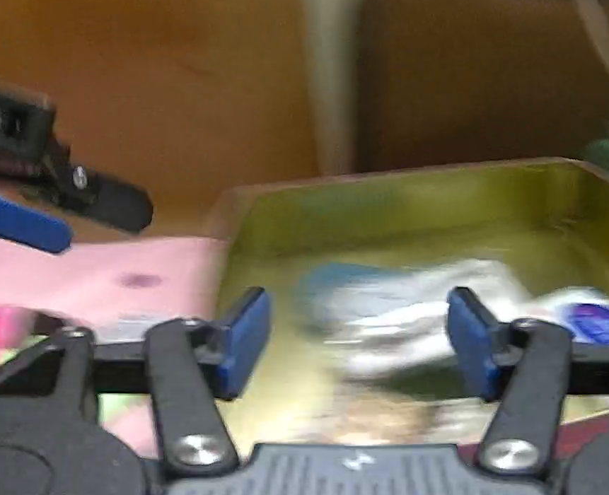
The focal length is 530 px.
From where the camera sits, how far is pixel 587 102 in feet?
1.293

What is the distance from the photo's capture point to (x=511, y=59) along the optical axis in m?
0.391

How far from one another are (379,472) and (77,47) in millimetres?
486

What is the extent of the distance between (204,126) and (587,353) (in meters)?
0.407

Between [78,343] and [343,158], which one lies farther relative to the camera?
[343,158]

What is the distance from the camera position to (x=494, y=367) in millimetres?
99

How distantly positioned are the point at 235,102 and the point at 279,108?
3.9 cm

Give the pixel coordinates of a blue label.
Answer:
(598, 318)

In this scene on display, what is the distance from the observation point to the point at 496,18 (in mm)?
383

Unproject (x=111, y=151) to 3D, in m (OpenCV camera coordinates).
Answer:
(-0.184, -0.086, 0.471)

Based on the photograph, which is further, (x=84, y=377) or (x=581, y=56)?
(x=581, y=56)

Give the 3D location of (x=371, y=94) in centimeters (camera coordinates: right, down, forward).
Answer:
(5.4, -12.5, 41.6)

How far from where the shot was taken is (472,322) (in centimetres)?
12.0

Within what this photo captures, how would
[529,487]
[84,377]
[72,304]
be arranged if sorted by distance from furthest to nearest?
[72,304]
[84,377]
[529,487]

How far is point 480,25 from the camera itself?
1.266ft

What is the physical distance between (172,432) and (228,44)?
1.333 feet

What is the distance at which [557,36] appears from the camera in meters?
0.381

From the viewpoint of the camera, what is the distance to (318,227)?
0.414 meters
